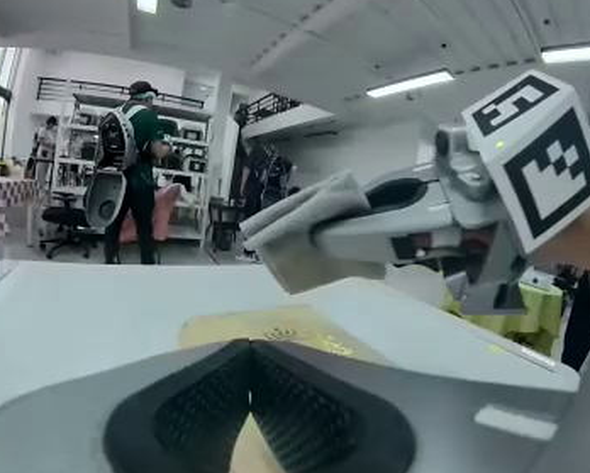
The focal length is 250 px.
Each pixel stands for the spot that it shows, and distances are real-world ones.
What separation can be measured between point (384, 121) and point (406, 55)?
2538mm

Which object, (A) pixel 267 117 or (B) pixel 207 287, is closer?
(B) pixel 207 287

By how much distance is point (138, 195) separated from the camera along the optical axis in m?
1.73

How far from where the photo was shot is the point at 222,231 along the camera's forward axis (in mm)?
3706

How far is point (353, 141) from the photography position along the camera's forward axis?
5.81m

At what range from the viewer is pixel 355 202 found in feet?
0.63

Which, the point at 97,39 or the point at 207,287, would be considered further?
the point at 97,39

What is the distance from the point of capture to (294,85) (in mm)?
4228

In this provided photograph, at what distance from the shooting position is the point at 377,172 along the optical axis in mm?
5596

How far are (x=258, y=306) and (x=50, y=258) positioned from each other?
2889 mm

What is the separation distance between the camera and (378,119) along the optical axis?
210.39 inches

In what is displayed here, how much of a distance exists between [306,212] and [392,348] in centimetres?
28.6

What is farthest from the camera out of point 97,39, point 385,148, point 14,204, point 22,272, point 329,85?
point 385,148

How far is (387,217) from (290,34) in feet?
11.66

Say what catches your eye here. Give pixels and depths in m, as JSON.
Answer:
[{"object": "cover", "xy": [275, 333], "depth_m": 0.254}, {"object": "cloth", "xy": [304, 231], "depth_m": 0.201}]

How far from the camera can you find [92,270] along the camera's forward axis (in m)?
0.38

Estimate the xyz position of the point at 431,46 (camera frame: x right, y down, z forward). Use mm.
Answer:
(1783, -2274, 2577)

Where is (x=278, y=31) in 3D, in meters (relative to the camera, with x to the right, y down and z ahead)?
(-0.113, -2.600, 2.684)
